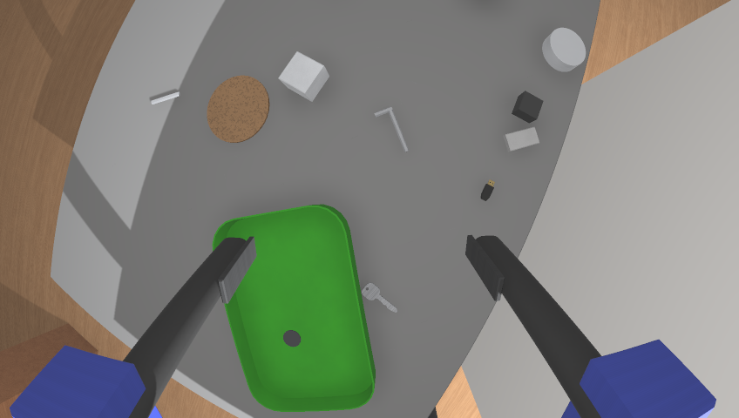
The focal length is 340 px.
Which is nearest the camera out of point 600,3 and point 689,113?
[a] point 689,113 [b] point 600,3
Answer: [a] point 689,113
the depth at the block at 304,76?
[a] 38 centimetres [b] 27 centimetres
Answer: [a] 38 centimetres
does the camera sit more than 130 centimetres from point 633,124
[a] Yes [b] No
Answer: [b] No
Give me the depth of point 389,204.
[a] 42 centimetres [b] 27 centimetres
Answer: [a] 42 centimetres
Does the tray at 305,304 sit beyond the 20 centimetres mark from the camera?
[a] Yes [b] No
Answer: [a] Yes
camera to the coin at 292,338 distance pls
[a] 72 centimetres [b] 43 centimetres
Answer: [b] 43 centimetres
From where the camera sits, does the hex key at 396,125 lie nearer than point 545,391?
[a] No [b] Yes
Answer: [b] Yes
